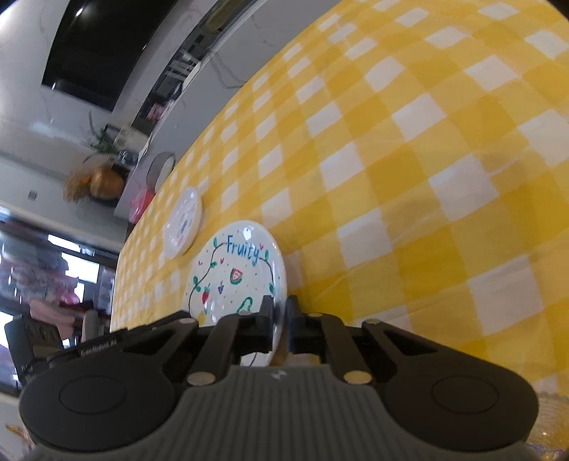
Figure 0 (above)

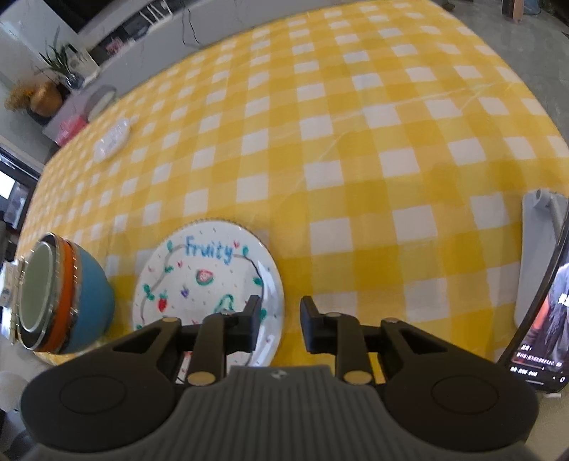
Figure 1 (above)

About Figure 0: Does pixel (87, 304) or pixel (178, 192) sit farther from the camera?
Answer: Pixel (87, 304)
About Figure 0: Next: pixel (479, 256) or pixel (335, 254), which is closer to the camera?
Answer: Pixel (479, 256)
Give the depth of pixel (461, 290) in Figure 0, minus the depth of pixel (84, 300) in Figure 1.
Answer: -3.6 in
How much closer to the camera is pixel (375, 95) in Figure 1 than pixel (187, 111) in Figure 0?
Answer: 48.3 in
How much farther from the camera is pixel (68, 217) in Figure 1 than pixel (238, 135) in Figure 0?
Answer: 2.5 in
